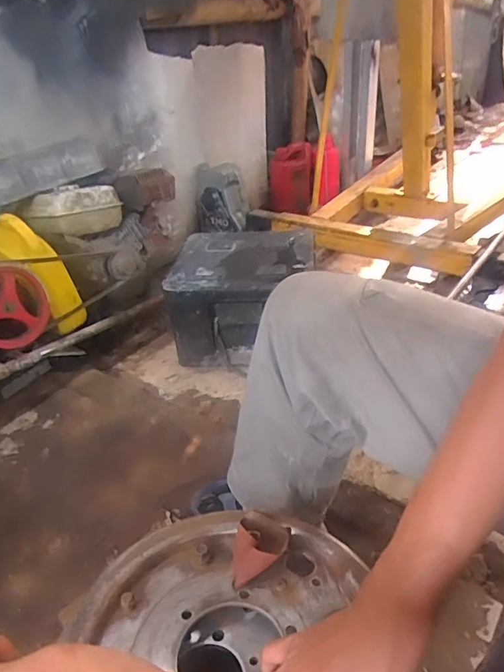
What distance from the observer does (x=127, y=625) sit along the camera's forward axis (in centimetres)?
42.7

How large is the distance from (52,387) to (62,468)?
12.01 inches

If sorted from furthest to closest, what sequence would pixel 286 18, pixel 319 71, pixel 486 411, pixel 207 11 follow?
pixel 319 71
pixel 286 18
pixel 207 11
pixel 486 411

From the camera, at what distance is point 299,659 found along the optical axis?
30.9cm

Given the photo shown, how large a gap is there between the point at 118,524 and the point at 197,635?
45.2 cm

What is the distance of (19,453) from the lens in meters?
1.04

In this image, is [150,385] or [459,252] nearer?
[150,385]

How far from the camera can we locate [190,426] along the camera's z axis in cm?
107.9

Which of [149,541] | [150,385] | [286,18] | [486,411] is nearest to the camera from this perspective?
[486,411]

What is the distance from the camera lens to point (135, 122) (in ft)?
5.32

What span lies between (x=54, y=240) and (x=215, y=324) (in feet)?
1.52

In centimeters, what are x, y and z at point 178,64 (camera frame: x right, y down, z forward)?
(-22.1, -81.4, 161.2)

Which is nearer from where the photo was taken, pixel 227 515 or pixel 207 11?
pixel 227 515

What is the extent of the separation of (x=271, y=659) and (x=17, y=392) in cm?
105.2

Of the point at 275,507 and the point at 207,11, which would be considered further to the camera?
the point at 207,11

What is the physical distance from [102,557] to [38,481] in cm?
25.2

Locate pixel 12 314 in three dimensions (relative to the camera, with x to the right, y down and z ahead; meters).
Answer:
(-0.531, -0.042, 1.124)

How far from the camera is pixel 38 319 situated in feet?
3.87

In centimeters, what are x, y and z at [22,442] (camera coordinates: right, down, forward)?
(-49.8, 23.7, 106.6)

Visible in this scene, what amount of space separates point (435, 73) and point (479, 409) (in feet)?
5.05

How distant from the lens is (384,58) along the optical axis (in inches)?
99.39

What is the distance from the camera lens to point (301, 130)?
2321 millimetres

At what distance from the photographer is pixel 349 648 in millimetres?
295
